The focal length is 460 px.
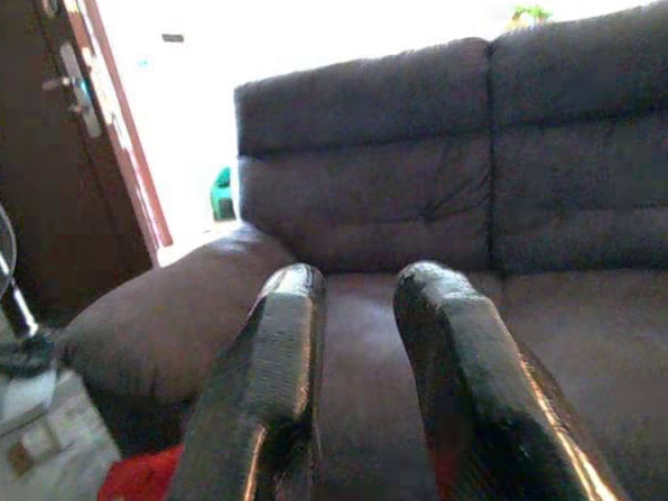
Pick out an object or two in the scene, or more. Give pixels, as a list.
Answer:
- dark wooden door (37, 151)

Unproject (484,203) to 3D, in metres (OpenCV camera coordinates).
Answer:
(0.341, -0.106, 1.024)

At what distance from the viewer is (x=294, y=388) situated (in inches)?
2.35

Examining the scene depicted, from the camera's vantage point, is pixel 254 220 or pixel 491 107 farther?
pixel 254 220

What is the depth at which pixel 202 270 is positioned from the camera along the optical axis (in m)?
0.96

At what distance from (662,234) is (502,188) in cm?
31.5

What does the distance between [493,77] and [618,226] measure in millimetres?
407

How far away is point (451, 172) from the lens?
1039mm

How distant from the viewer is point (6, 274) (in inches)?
35.15

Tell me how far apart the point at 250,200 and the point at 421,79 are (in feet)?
1.75

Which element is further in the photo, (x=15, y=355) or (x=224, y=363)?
(x=15, y=355)

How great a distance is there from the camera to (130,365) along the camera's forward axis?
754 mm

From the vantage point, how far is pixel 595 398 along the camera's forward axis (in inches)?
23.91

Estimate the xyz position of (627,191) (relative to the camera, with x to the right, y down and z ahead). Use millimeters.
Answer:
(591, -120, 907)

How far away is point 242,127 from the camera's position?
4.009 feet

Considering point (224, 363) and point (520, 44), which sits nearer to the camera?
point (224, 363)

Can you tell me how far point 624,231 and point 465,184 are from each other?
0.33 meters

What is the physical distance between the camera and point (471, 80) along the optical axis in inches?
39.12
